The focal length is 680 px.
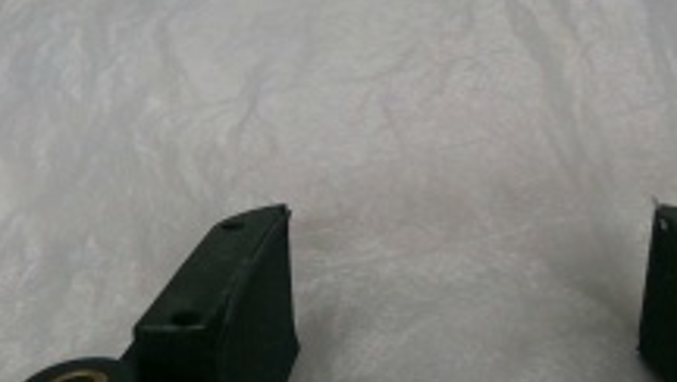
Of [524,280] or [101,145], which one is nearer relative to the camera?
[524,280]

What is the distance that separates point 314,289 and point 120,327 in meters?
0.03

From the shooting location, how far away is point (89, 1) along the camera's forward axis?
6.36 inches

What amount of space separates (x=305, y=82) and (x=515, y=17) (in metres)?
0.04

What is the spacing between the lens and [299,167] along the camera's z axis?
0.425 ft

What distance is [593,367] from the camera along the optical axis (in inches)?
4.00

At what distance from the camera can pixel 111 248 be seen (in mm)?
127

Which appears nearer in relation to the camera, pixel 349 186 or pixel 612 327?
pixel 612 327

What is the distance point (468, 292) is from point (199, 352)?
5.7 cm

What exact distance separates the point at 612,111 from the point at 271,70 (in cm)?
6.8

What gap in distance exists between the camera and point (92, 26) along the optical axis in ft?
0.52

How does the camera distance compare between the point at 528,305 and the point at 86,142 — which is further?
the point at 86,142

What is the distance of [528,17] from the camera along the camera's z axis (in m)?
0.14

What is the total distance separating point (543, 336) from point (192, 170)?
0.07 m

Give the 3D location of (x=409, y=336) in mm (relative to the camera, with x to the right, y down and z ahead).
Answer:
(12, 24, 109)

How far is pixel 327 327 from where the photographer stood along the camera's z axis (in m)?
0.11

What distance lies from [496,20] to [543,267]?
5.6 centimetres

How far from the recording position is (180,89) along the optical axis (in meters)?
0.14

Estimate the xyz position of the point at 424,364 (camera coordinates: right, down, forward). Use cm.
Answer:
(1.4, 2.8, 10.6)

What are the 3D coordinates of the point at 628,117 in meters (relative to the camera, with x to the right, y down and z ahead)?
(0.054, -0.014, 0.123)

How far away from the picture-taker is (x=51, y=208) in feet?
0.44
